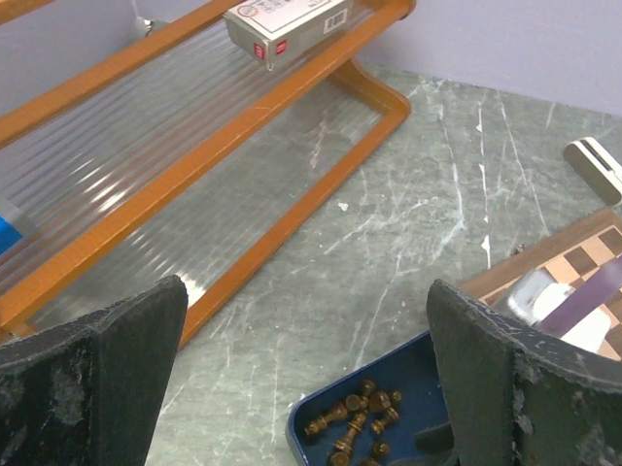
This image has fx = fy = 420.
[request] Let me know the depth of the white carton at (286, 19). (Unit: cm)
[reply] I'd estimate 36.8 cm.
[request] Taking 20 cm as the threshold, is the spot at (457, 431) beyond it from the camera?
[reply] No.
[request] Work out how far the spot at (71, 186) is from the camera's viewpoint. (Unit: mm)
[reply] 309 mm from the camera.
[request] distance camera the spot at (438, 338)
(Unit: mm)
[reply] The camera is 131 mm from the spot at (438, 338).
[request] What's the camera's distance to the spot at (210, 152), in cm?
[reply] It's 32.6 cm away.
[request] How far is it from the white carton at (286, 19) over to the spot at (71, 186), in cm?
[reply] They're about 22.4 cm apart.
